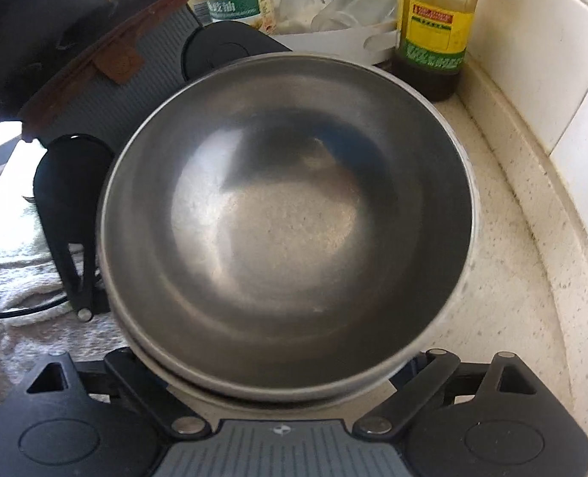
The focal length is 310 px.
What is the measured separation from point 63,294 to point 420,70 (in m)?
0.342

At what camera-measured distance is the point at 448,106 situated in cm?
26.6

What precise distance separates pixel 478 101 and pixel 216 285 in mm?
281

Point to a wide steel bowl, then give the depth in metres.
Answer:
(288, 217), 0.116 metres

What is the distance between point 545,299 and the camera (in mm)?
169

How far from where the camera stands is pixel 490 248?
0.192 metres

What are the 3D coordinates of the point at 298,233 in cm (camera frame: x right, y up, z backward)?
(0.2, 0.2, -11.4)

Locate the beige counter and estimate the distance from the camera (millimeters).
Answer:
(514,302), 172 millimeters

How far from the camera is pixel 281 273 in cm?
10.8

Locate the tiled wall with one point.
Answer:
(557,47)

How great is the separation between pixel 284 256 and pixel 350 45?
0.233m

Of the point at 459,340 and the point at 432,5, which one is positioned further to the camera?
the point at 432,5

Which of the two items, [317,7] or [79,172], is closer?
[79,172]

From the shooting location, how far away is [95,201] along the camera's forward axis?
119 millimetres

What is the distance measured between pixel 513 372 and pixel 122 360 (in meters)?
0.112

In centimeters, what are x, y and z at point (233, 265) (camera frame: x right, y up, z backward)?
(-2.1, -0.9, -10.9)

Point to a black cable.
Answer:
(2, 313)

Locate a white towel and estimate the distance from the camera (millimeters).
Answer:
(19, 277), 185 millimeters

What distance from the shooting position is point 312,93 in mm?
110

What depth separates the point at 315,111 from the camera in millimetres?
112

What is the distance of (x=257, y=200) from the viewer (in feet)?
0.384

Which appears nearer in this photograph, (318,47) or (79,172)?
(79,172)
